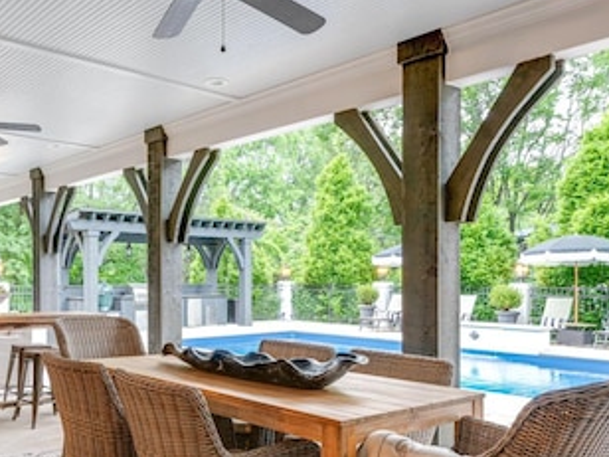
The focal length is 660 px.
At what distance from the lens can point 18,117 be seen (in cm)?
602

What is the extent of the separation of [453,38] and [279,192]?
18.3 metres

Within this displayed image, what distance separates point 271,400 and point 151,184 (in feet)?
15.0

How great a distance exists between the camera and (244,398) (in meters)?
2.27

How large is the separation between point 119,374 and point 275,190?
2041 centimetres

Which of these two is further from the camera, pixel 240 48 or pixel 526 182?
pixel 526 182

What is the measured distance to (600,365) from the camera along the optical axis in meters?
9.40

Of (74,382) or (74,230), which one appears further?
(74,230)

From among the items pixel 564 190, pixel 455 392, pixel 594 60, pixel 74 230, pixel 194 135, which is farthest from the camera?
pixel 594 60

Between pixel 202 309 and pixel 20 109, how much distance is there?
29.0 feet

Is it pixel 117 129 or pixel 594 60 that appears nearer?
pixel 117 129

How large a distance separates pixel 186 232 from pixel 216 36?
2.56 metres

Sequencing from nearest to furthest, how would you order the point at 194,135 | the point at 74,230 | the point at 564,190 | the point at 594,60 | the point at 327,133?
the point at 194,135, the point at 74,230, the point at 564,190, the point at 594,60, the point at 327,133

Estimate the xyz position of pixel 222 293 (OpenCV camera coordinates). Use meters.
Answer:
(-1.95, 1.53, 15.20)

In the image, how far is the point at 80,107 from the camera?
5.67m

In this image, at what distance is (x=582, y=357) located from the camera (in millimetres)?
9693

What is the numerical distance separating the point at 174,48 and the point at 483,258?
38.4ft

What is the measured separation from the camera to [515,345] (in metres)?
11.0

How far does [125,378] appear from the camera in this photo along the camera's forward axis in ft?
6.97

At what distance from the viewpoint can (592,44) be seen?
3.86 metres

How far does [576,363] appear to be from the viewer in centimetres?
966

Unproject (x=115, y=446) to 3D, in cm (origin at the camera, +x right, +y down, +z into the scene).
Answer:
(-76, 88, 251)

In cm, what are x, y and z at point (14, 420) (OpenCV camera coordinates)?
(-232, 154, 487)
